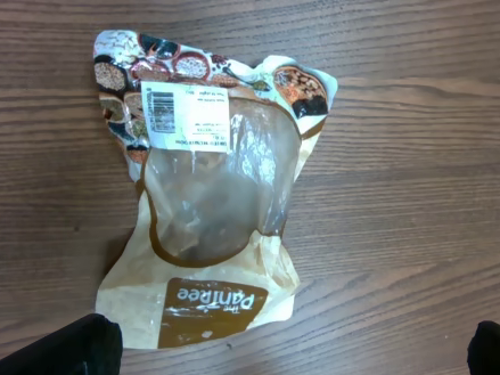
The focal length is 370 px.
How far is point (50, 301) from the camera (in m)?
0.277
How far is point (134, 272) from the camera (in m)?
0.251
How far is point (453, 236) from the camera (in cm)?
34.3
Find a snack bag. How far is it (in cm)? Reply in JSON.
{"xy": [215, 120], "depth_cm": 21.9}
